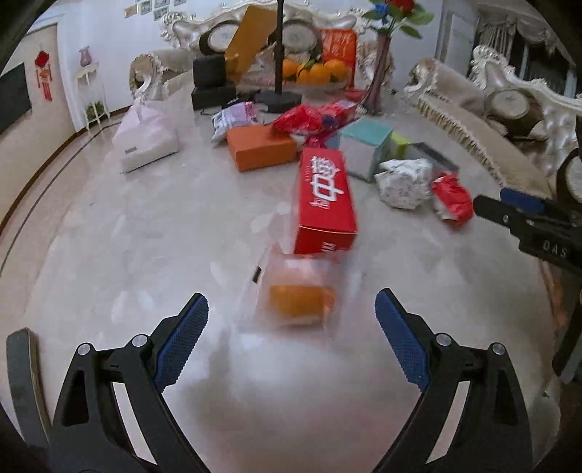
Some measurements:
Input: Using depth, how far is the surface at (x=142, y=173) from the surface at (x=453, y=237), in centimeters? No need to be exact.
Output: 38
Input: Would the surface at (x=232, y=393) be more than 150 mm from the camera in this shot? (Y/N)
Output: N.
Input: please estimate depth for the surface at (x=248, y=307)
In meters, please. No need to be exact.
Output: 0.14
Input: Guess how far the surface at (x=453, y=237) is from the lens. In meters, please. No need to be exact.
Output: 0.19
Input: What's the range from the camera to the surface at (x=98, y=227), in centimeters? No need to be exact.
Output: 18
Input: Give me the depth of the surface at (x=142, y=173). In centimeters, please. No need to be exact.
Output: 24
